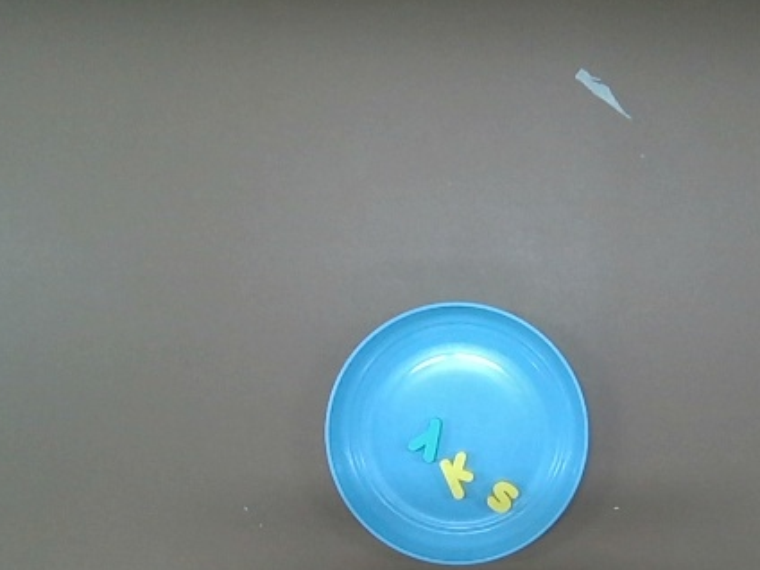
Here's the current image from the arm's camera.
The width across the blue plate works out to 7.8 inches.
